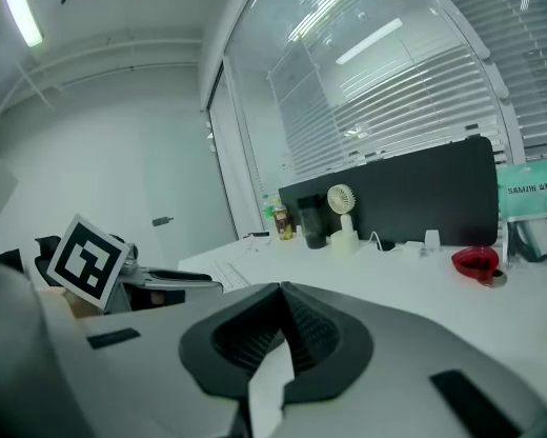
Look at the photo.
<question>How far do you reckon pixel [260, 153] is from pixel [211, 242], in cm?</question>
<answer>Approximately 127.5 cm</answer>
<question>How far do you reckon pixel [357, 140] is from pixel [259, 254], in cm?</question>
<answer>Approximately 58.3 cm</answer>
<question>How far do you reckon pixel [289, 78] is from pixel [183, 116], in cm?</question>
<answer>Approximately 172.8 cm</answer>
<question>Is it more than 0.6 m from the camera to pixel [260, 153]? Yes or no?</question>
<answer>Yes</answer>
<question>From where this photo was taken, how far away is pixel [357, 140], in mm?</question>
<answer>Approximately 465 mm</answer>
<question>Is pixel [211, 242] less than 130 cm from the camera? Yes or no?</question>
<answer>No</answer>
